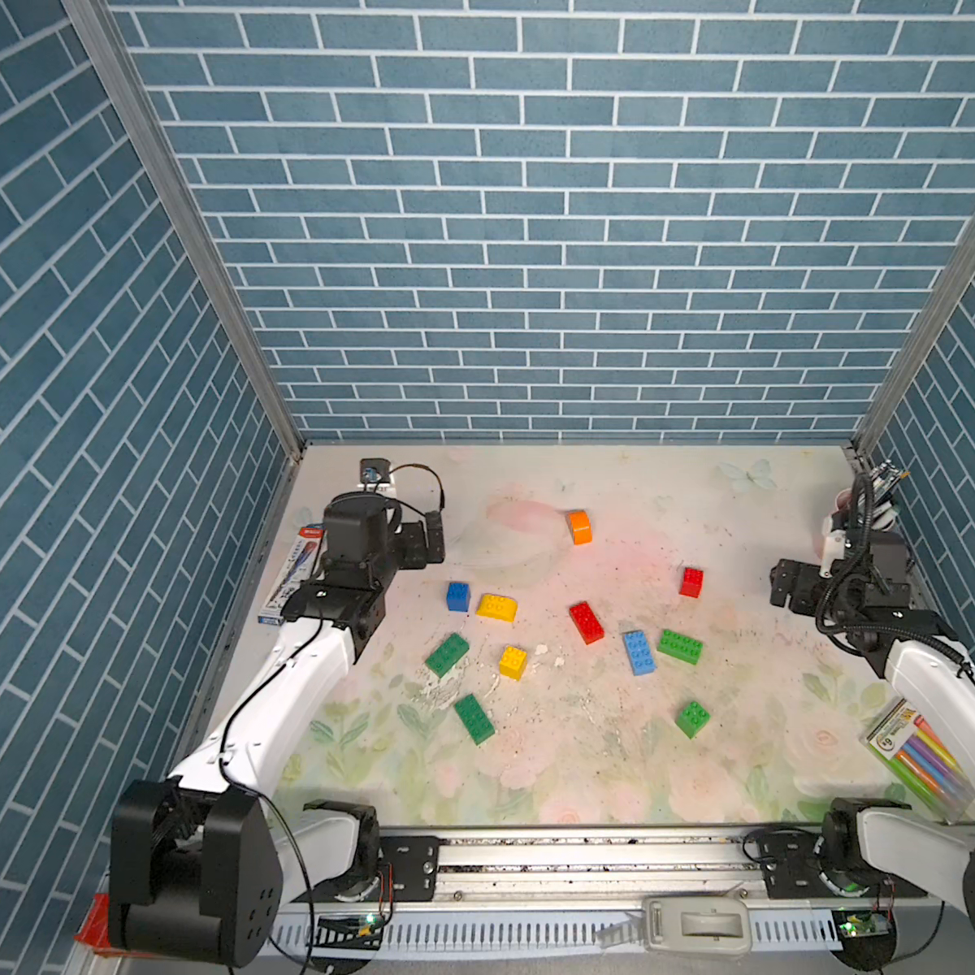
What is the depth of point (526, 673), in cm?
92.0
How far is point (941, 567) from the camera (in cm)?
104.3
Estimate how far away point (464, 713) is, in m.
0.869
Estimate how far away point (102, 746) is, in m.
0.739
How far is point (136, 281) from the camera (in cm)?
80.2
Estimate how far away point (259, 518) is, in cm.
115.6
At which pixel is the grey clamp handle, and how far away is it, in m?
(666, 925), 0.694 m
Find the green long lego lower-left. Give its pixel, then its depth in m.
(470, 710), 0.873 m
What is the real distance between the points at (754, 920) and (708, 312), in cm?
88.6
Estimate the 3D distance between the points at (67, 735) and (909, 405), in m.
1.387
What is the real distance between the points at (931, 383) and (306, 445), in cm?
121.2
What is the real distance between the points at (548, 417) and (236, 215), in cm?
62.4
